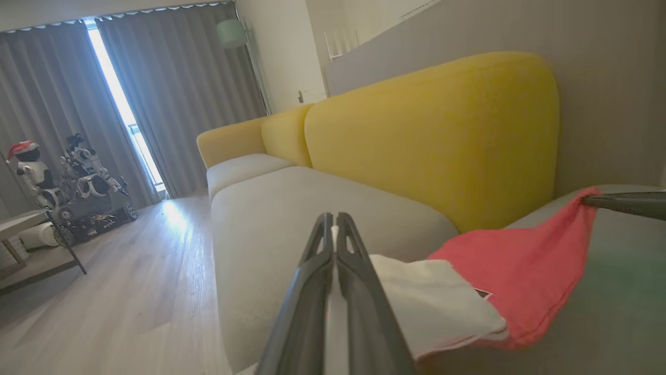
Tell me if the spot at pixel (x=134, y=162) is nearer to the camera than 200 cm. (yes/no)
no
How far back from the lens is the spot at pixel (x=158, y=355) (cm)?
83.5 cm
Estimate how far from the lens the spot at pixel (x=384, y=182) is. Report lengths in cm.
88.9 cm
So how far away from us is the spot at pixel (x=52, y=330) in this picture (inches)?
41.9 in
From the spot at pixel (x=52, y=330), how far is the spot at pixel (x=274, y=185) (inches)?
47.6 in
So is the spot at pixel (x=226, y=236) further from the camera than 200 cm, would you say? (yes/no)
no
